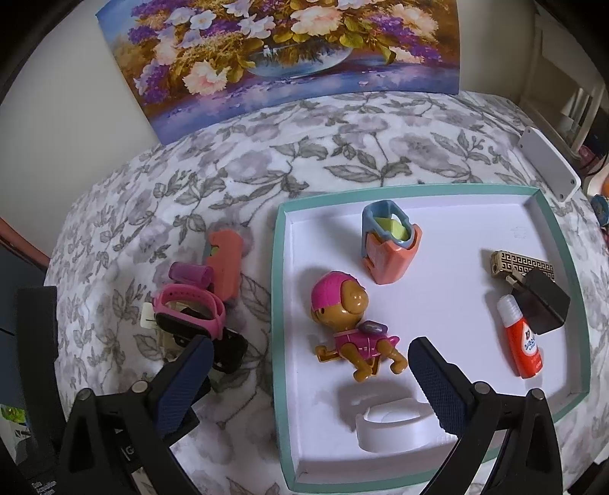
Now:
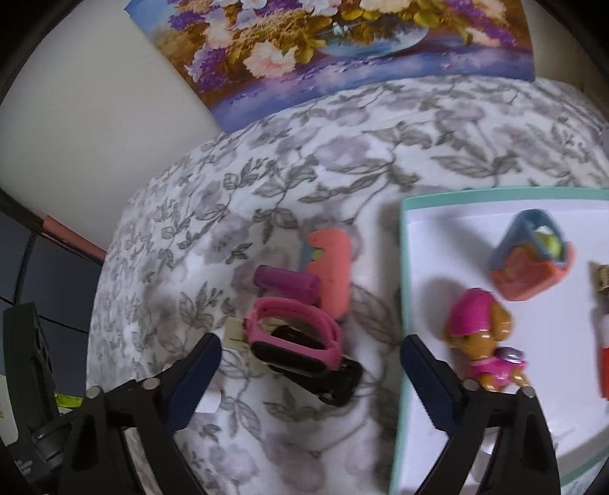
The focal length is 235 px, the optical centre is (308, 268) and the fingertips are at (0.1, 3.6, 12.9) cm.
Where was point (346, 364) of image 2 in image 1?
[231, 335]
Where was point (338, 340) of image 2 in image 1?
[221, 314]
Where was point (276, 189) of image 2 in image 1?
[192, 198]
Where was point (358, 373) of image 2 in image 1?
[245, 347]
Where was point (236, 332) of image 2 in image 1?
[150, 313]
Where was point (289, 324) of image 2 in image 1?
[189, 306]
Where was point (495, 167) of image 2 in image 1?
[383, 172]
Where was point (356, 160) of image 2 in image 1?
[258, 172]
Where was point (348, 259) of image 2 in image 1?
[239, 254]
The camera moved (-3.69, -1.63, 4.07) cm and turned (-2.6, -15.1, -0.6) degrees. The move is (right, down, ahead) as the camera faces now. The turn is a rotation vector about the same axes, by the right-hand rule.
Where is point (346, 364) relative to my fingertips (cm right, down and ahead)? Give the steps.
Match in image 1: (231, 335)
Lens distortion: too large to triangulate
Depth by eye ≈ 13.5 cm
Right of the camera ≈ 2.4 cm
Down from the camera ≈ 5.9 cm
From the fingertips = (right, down, depth) − fingertips = (2.4, 5.9, 13.5) − (0.1, 3.6, 12.9) = (2.3, 2.3, 0.6) cm
Between the fingers? no
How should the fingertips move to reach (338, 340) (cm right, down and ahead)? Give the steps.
Match in image 1: (221, 314)
Lens distortion: too large to triangulate
Depth by eye ≈ 13.4 cm
Right of the camera ≈ 1.8 cm
Down from the camera ≈ 4.3 cm
From the fingertips = (right, down, depth) − fingertips = (1.8, 4.3, 13.4) − (0.1, 3.6, 12.9) = (1.7, 0.7, 0.5) cm
Between the fingers? yes
